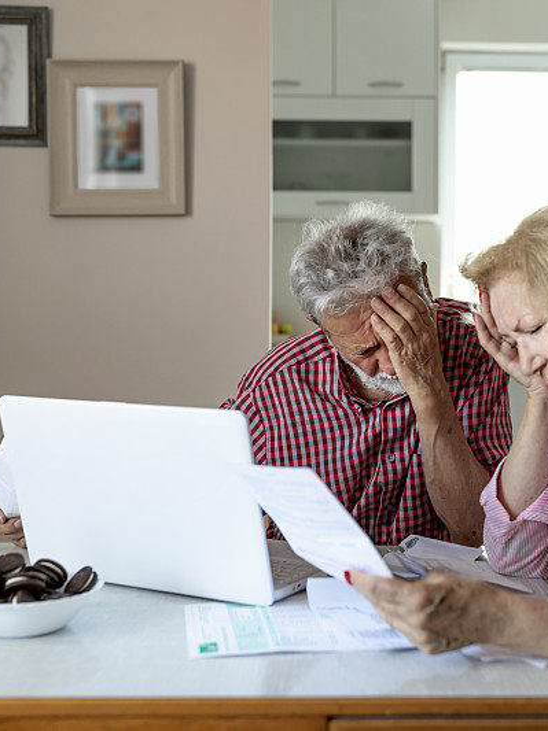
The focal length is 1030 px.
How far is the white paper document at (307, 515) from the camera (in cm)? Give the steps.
Opposite edges: (241, 469), (392, 575)
Actual size ~ 20.4 cm
Size in pixels = sqrt((392 - 241)**2 + (575 - 469)**2) = 184 px
Distance = focal length * actual size / size in pixels = 1030 * 20.4 / 184 = 114.2 cm
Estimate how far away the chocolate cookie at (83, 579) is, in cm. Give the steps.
Opposite edges: (67, 595), (93, 569)
Actual size ~ 4.4 cm
Size in pixels = sqrt((93 - 67)**2 + (595 - 569)**2) = 37 px
Distance = focal length * actual size / size in pixels = 1030 * 4.4 / 37 = 122.5 cm
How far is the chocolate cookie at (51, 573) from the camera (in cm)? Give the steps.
Opposite edges: (40, 558), (61, 587)
Actual size ~ 4.3 cm
Size in pixels = sqrt((61 - 40)**2 + (587 - 558)**2) = 36 px
Distance = focal length * actual size / size in pixels = 1030 * 4.3 / 36 = 123.0 cm
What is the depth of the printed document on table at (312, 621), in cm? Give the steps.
Opposite edges: (188, 650), (410, 643)
Actual size ~ 26.1 cm
Size in pixels = sqrt((410 - 188)**2 + (650 - 643)**2) = 222 px
Distance = focal length * actual size / size in pixels = 1030 * 26.1 / 222 = 121.1 cm
